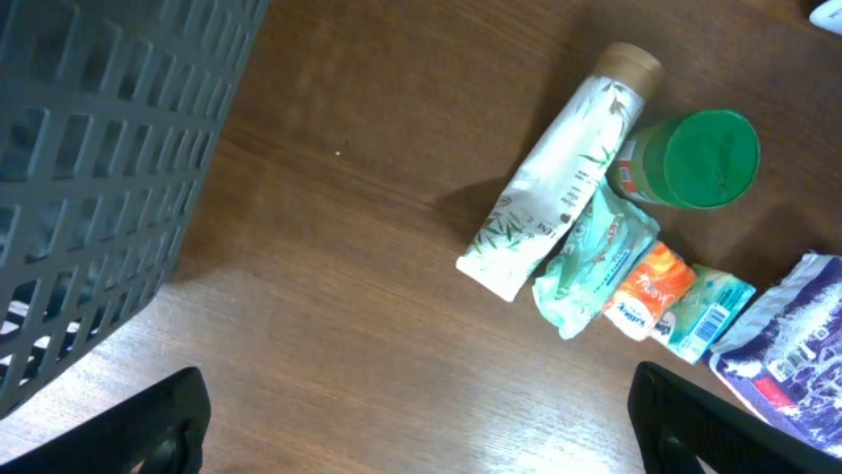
Prompt: up or down in the image to move the gripper away from the grey basket at (121, 67)?
Response: down

Prompt: In image coordinates, must the blue-green packet at (615, 231) move up or down to reach the lid at (712, 159)?
Response: up

Prompt: Which side of the image would the blue-green packet at (615, 231) move toward on its way to the grey basket at (121, 67), the left or the right?
Response: left

Prompt: what side of the lid at (712, 159) is the gripper on, horizontally speaking, in this image?
Response: left

Prompt: Would the fingertips overshoot the level of the lid at (712, 159) were the gripper moved 13 cm forward along its axis?
Response: No.

Prompt: hey, quick one: if someone slid the grey basket at (121, 67) over to the blue-green packet at (615, 231), would it be getting closer to the camera or farther from it?
Response: farther

